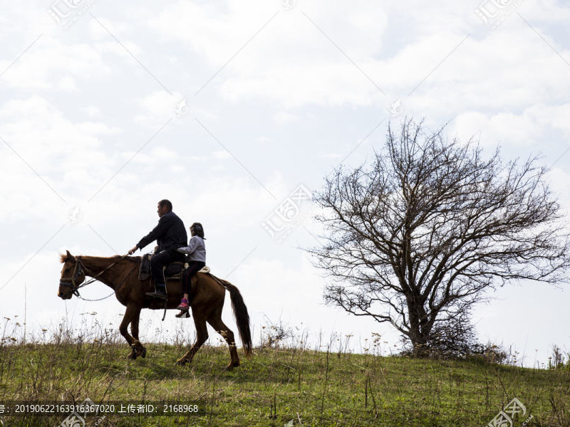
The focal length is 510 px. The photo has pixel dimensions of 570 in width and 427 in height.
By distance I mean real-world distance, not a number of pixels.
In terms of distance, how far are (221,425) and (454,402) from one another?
3836 millimetres

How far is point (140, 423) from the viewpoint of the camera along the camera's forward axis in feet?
19.8

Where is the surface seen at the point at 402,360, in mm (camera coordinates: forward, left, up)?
(14109, -3263, -4071)

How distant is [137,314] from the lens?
35.1 feet

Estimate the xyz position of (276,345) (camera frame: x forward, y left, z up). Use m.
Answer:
(13.29, 0.23, -3.44)

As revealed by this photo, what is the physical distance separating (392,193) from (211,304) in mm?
7974

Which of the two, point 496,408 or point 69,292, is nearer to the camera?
point 496,408

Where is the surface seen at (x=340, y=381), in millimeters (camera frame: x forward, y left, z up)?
(9545, -1046, -3137)

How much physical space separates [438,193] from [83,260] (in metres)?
10.7

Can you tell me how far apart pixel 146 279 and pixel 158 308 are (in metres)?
0.74

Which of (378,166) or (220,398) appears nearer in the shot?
(220,398)

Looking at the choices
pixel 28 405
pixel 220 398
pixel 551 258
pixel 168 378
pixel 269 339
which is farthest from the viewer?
pixel 551 258

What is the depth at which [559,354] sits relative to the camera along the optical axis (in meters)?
16.3

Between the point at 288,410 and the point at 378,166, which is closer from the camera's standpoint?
the point at 288,410

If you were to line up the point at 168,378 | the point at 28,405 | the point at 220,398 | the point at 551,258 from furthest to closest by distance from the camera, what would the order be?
1. the point at 551,258
2. the point at 168,378
3. the point at 220,398
4. the point at 28,405

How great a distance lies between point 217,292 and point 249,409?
4526 millimetres

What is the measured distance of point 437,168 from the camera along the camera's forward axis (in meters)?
16.5

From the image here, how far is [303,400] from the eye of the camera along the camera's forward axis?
24.0ft

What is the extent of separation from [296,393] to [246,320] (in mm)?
3601

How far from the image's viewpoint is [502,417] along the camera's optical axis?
7072 mm

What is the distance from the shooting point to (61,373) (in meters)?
6.96

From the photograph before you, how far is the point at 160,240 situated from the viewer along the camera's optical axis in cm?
1091

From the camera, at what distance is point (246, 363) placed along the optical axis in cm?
1111
